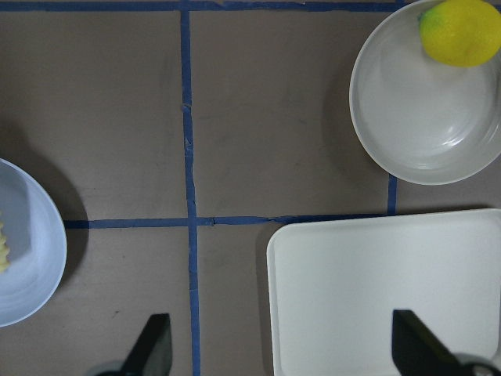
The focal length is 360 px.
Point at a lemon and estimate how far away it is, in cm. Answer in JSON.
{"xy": [459, 30], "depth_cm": 35.4}
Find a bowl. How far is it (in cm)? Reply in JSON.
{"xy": [34, 227], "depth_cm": 41.6}
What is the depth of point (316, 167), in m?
0.426
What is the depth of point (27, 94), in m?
0.398
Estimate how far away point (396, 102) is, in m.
0.416
